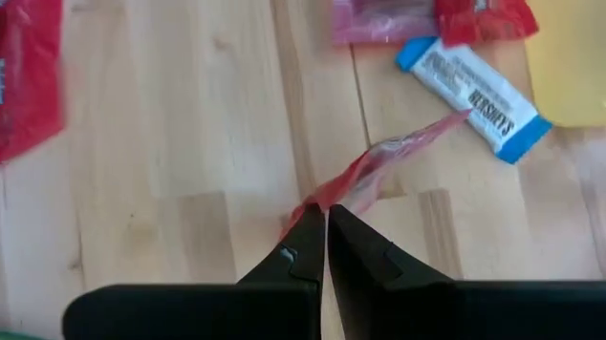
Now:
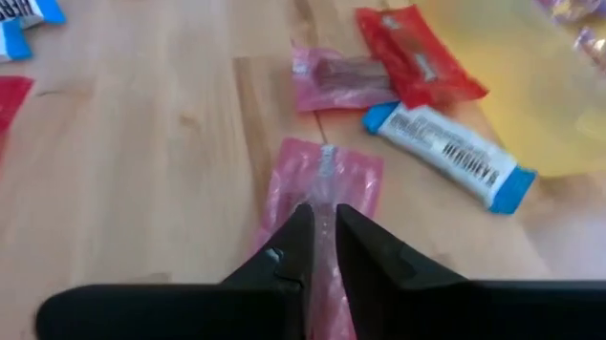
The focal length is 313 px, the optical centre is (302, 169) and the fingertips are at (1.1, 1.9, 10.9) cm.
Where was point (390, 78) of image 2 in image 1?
[435, 5]
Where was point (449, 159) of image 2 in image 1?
[473, 106]
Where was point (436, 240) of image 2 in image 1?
[440, 176]
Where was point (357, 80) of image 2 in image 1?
[398, 6]
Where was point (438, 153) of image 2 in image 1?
[463, 99]
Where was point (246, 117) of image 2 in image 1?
[280, 49]
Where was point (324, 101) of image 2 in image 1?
[361, 34]
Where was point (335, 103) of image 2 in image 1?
[371, 37]
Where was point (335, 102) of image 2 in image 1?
[372, 35]
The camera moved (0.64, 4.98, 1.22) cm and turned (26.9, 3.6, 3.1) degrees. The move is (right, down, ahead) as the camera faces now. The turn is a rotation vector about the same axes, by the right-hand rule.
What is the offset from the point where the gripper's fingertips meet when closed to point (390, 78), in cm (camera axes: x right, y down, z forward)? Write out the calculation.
Match in image 1: (435, 5)
Lens distortion: small
Corrected for the turn = (435, 5) rotated by (-26.9, -3.6, -3.1) degrees = (394, 161)
Shift in y = 161 - 78 = 83 px
Pixels from centre = 161 - 169 = -8 px
Depth = (focal length * move down - pixels from centre * move ahead) / shift = (313 * 4.98 - (-8) * 1.22) / 83 = (1558.74 - (-9.76)) / 83 = 1568.5 / 83 = 18.9 cm
Right of the camera = (x - centre x) * depth / focal length = (390 - 302) * 18.9 / 313 = 5.3 cm
Down from the camera = (y - centre y) * depth / focal length = (78 - 169) * 18.9 / 313 = -5.5 cm
Offset = (right, down, depth) - fingertips = (5.3, -5.5, 18.9) - (1.1, 1.9, 10.9) = (4.2, -7.4, 8.0) cm
Between the fingers? no
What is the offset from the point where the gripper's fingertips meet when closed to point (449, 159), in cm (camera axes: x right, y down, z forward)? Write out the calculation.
Match in image 1: (473, 106)
Lens distortion: small
Corrected for the turn = (473, 106) rotated by (-26.9, -3.6, -3.1) degrees = (450, 247)
Shift in y = 247 - 159 = 88 px
Pixels from centre = 247 - 169 = 78 px
Depth = (focal length * move down - pixels from centre * move ahead) / shift = (313 * 4.98 - 78 * 1.22) / 88 = (1558.74 - 95.16) / 88 = 1463.58 / 88 = 16.6 cm
Right of the camera = (x - centre x) * depth / focal length = (449 - 302) * 16.6 / 313 = 7.8 cm
Down from the camera = (y - centre y) * depth / focal length = (159 - 169) * 16.6 / 313 = -0.5 cm
Offset = (right, down, depth) - fingertips = (7.8, -0.5, 16.6) - (1.1, 1.9, 10.9) = (6.7, -2.4, 5.7) cm
Between the fingers? no
